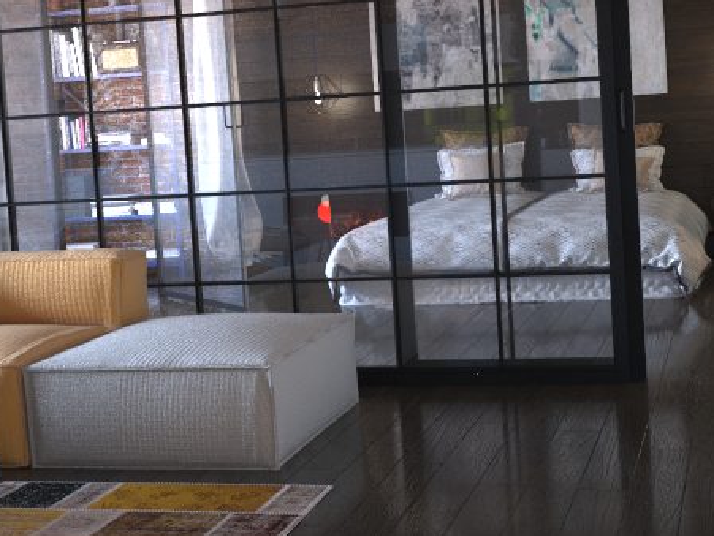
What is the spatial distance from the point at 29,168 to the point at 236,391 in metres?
2.05

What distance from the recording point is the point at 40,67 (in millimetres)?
5990

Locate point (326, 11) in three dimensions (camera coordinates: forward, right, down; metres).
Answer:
(5.63, -0.12, -1.04)

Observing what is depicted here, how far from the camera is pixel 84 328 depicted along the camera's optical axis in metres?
5.30

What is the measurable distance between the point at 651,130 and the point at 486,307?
4.20 metres

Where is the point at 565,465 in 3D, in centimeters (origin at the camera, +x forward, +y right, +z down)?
(435, 64, 61)

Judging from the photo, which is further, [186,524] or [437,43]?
[437,43]

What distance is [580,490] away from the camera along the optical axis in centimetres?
407

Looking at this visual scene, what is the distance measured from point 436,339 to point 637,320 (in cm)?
80

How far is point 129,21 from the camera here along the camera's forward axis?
230 inches

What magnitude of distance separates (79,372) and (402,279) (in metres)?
1.53

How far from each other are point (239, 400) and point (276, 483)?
1.00 feet

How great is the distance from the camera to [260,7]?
570cm

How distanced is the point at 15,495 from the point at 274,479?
2.64 feet

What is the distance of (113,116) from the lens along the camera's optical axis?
5.93m

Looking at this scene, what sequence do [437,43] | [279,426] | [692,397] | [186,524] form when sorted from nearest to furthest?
[186,524] → [279,426] → [692,397] → [437,43]

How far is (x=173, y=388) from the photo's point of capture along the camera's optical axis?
4.55 meters

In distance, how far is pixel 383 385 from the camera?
575 centimetres

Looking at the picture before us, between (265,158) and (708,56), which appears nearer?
(265,158)

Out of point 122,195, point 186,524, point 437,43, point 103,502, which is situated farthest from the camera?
point 122,195

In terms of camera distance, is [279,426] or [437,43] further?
[437,43]

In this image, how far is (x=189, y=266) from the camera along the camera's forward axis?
5.93 metres

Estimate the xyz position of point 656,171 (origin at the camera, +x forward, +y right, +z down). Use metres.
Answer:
(9.21, 1.96, -0.63)
